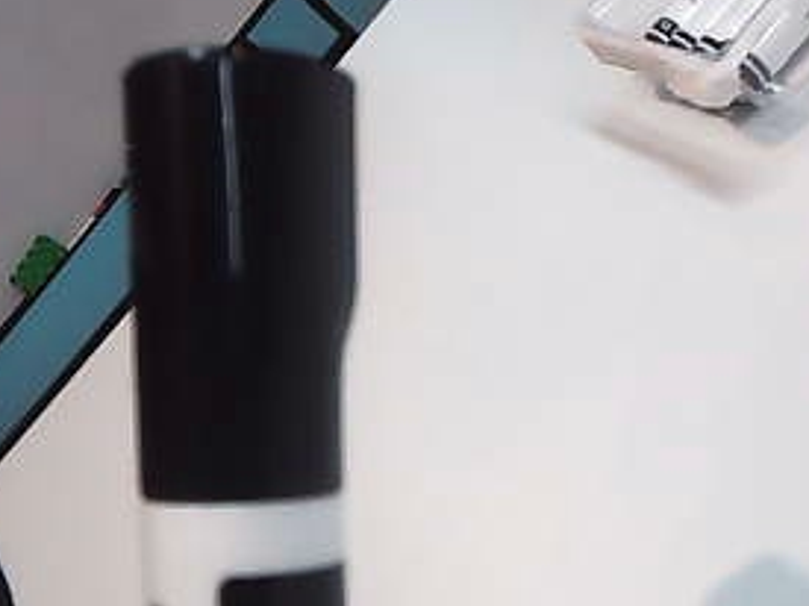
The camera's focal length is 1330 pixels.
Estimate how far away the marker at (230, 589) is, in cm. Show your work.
Physical size ≈ 1.3 cm
Edge pixels: (148, 591), (342, 587)
Size in the image = √((342 − 148)² + (591 − 587)²) = 194 px
Distance = focal length × physical size / size in the image = 1330 × 1.3 / 194 = 8.9 cm
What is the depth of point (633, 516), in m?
0.310
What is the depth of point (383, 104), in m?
0.633
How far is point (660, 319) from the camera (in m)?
0.350
